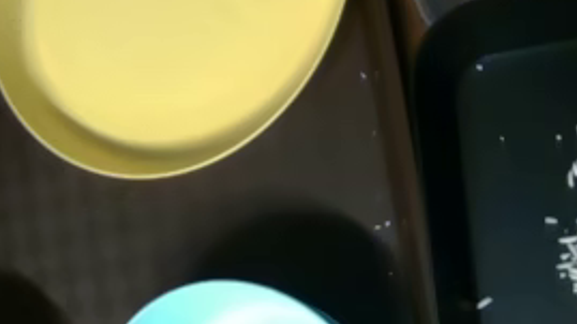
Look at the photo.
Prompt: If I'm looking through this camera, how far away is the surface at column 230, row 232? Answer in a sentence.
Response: Measured from the camera, the surface at column 230, row 232 is 30.2 centimetres away.

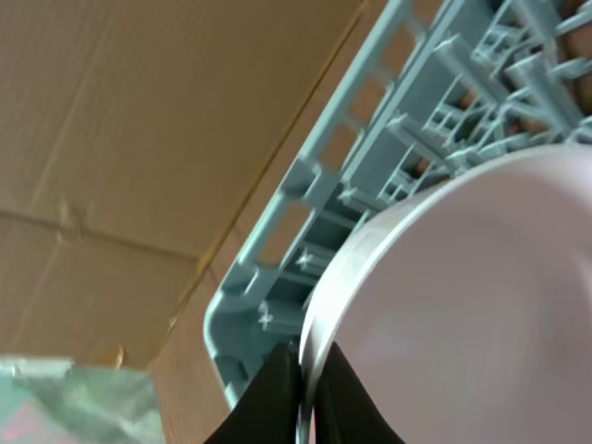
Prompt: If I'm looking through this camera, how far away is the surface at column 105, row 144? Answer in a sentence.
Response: Measured from the camera, the surface at column 105, row 144 is 41.8 centimetres away.

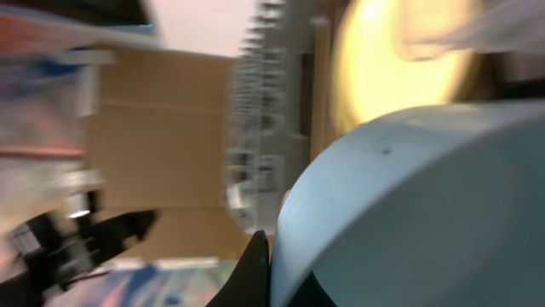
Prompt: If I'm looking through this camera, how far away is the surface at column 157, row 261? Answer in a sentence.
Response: Measured from the camera, the surface at column 157, row 261 is 105.2 centimetres away.

